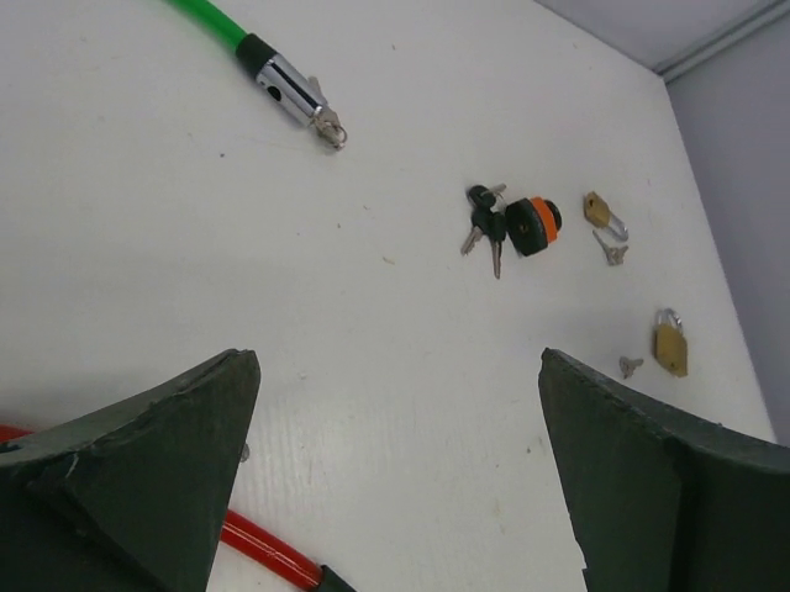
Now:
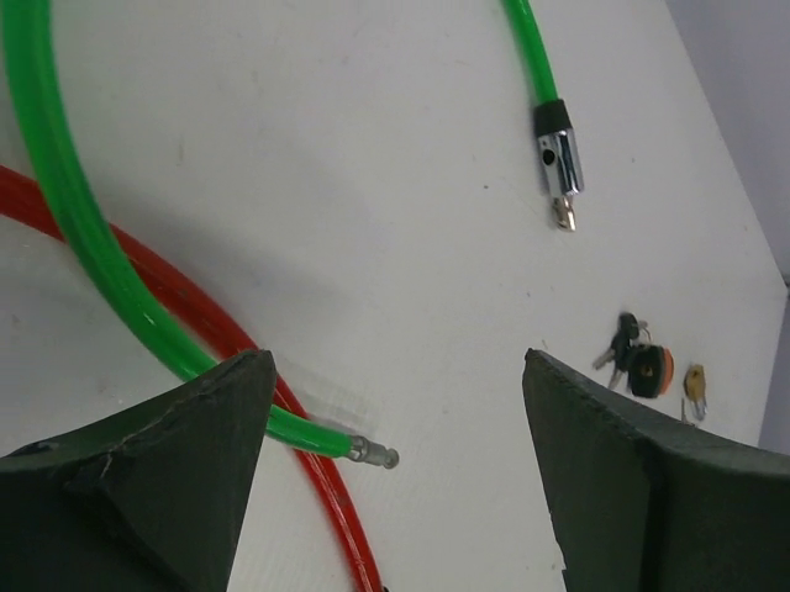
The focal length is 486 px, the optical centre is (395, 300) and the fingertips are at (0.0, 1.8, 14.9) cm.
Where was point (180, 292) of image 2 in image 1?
out of view
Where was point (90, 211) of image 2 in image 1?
out of view
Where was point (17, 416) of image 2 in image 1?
out of view
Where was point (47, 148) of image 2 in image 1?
out of view
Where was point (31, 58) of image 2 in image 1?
out of view
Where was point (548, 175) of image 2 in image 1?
[289, 109]
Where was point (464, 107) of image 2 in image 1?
[149, 94]
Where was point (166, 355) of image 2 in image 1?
out of view
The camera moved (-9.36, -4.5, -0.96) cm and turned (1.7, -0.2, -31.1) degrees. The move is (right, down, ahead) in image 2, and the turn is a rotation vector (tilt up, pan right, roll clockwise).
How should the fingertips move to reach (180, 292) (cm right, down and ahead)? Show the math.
In image 1: out of view, so can't triangulate
Estimated depth: about 16.8 cm
Right of the camera = (x - centre x) * depth / focal length = (180 - 395) * 16.8 / 486 = -7.4 cm
Down from the camera = (y - centre y) * depth / focal length = (292 - 300) * 16.8 / 486 = -0.3 cm
From the fingertips = (right, down, depth) - fingertips = (-7.4, -0.3, 16.8) - (0.0, 1.8, 14.9) = (-7.4, -2.1, 1.9) cm
Between the fingers? no
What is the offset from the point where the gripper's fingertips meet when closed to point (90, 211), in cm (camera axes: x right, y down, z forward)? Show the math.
In image 1: out of view, so can't triangulate
Estimated depth: about 13.9 cm
Right of the camera = (x - centre x) * depth / focal length = (90 - 395) * 13.9 / 486 = -8.7 cm
Down from the camera = (y - centre y) * depth / focal length = (211 - 300) * 13.9 / 486 = -2.5 cm
From the fingertips = (right, down, depth) - fingertips = (-8.7, -2.5, 13.9) - (0.0, 1.8, 14.9) = (-8.7, -4.3, -1.0) cm
Between the fingers? no
